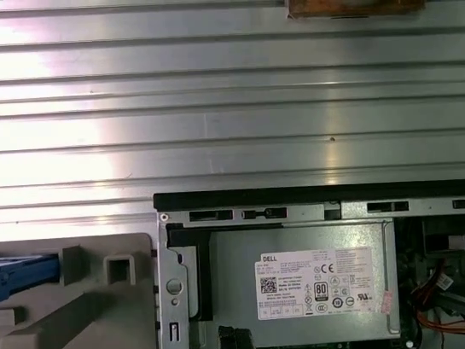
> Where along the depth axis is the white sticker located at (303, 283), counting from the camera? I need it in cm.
21.8cm
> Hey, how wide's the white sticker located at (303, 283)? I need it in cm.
4.1cm
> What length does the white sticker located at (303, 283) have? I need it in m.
0.076m
